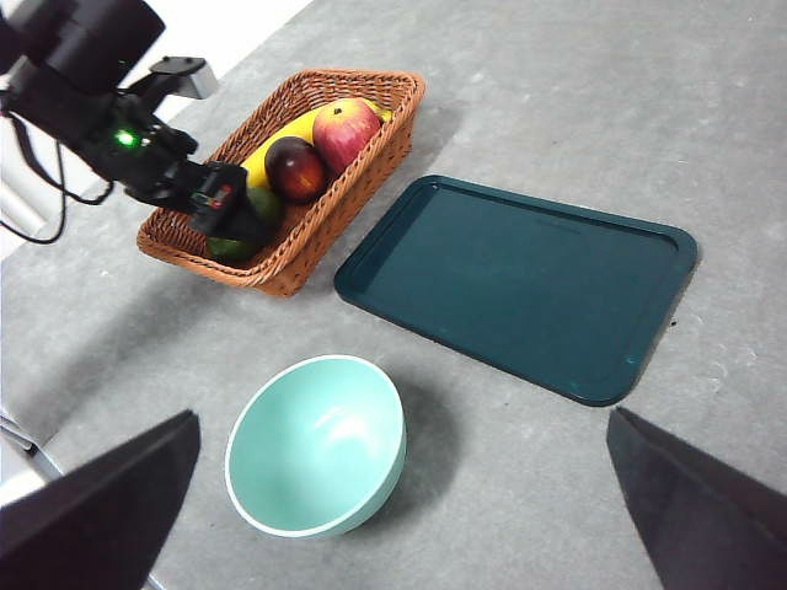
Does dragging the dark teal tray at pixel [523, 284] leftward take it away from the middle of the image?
no
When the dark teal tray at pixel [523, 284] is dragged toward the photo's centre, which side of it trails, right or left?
right
